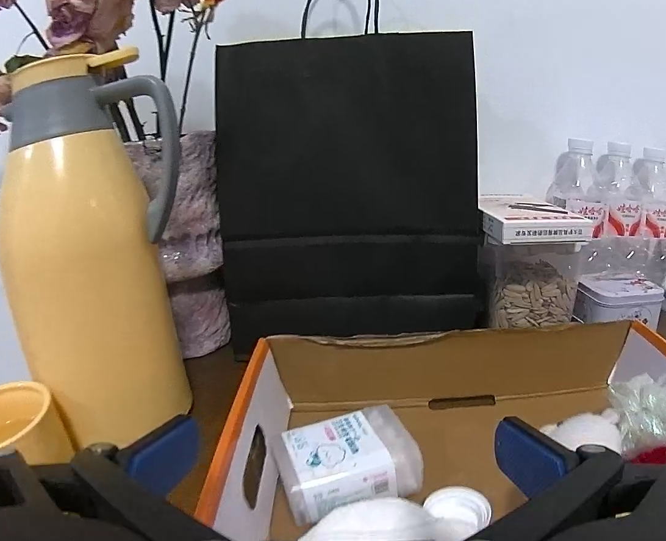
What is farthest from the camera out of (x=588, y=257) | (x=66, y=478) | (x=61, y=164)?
(x=588, y=257)

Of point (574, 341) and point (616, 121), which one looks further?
point (616, 121)

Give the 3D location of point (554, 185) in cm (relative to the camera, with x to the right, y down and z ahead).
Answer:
(27.4, -11.1, 51.2)

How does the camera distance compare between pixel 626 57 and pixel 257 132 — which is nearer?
pixel 257 132

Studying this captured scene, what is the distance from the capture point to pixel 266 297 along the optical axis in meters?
0.452

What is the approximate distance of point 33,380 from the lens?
29.8cm

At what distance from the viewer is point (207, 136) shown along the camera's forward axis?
43.1 centimetres

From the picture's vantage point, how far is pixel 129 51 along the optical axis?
28.0cm

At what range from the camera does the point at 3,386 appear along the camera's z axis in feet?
0.903

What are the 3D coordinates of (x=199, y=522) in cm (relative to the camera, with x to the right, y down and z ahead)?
(-2.2, 4.1, 6.4)

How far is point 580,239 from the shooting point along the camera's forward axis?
0.377 meters

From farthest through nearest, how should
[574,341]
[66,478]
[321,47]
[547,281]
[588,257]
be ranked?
[588,257] → [547,281] → [321,47] → [574,341] → [66,478]

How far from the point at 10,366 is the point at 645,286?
0.927m

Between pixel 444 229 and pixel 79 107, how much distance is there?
0.334 m

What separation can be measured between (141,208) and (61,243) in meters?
0.068

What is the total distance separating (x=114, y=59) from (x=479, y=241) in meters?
0.355

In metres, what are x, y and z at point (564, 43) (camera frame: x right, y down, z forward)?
(0.285, -0.294, 0.466)

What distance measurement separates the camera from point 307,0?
0.441 metres

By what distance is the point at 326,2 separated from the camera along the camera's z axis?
465 mm

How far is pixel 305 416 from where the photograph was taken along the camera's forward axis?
35.6 cm

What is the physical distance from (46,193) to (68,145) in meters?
0.037

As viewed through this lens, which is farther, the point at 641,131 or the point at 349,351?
the point at 641,131

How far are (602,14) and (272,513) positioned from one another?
0.660 metres
